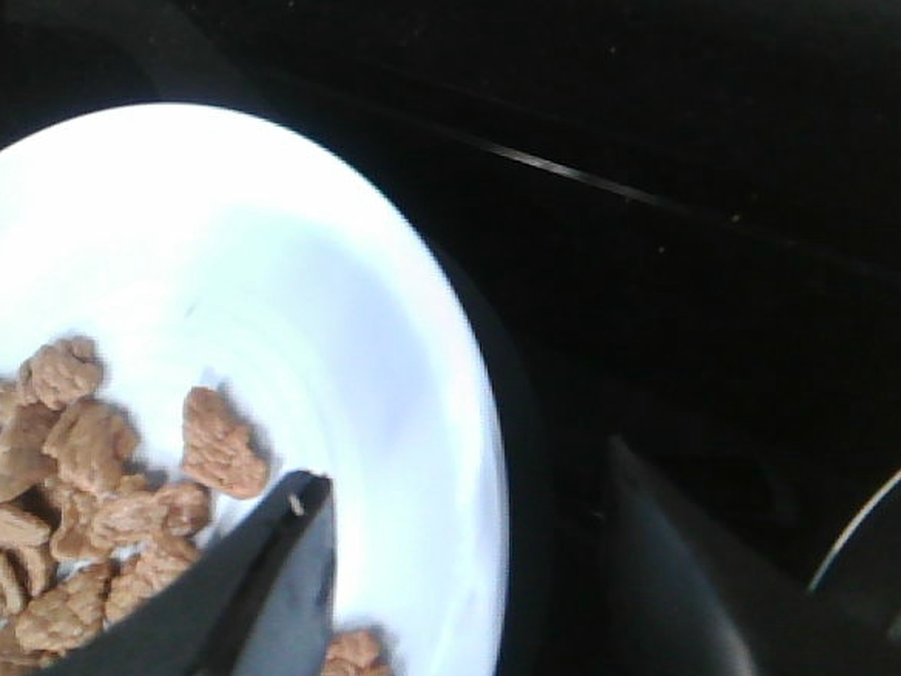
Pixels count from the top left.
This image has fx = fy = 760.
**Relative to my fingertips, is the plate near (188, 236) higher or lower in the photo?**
In the photo, the plate near (188, 236) appears higher than the fingertips.

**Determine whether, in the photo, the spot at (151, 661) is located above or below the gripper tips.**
In the photo, the spot at (151, 661) is below the gripper tips.

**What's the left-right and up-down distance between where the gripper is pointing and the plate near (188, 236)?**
Roughly 6.7 cm left and 2.3 cm up.

